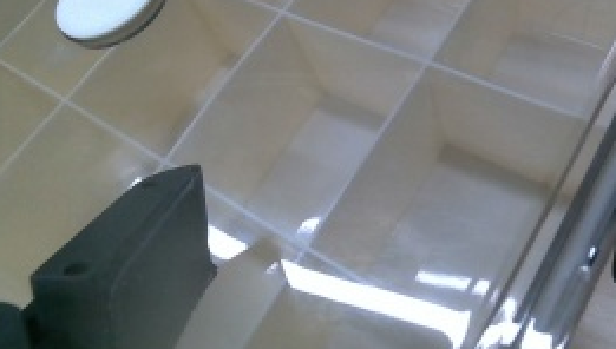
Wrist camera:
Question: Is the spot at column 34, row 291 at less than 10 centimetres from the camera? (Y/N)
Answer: Y

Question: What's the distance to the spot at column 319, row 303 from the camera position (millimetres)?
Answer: 154

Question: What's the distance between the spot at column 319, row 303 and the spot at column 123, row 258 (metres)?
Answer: 0.09

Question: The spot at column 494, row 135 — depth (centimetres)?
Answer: 16

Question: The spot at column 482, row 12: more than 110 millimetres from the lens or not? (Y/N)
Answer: Y

